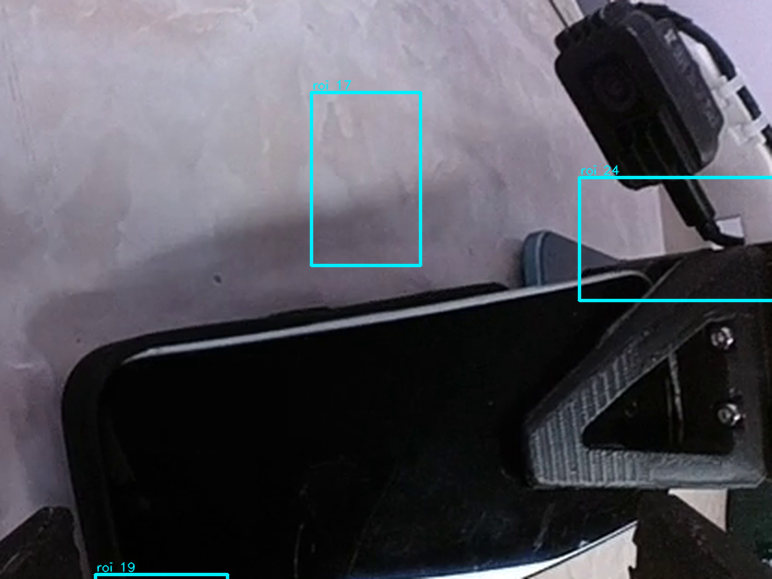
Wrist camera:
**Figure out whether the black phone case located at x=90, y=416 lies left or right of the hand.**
left

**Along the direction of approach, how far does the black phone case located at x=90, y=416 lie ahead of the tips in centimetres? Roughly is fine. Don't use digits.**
two centimetres

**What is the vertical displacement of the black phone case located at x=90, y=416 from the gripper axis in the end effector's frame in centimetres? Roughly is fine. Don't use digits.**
one centimetre up

